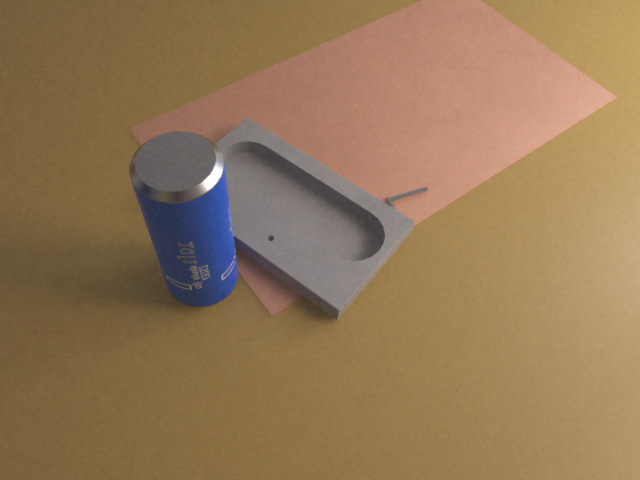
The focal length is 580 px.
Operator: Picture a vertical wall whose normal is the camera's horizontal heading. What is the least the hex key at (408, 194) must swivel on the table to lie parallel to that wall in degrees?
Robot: 22 degrees.
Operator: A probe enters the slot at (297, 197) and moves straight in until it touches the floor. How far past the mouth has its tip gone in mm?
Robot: 13 millimeters.
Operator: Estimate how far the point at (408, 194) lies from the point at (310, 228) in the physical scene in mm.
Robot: 90 millimeters.
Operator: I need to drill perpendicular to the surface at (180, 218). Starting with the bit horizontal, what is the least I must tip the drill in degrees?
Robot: 0 degrees.
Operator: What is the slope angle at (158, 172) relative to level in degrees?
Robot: 0 degrees.
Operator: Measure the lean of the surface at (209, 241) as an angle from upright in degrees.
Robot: 0 degrees.
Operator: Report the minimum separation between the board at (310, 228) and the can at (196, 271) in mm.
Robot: 10 millimeters.
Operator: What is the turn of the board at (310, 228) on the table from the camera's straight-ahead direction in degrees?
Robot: 57 degrees.
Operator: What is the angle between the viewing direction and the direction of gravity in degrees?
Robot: 34 degrees.
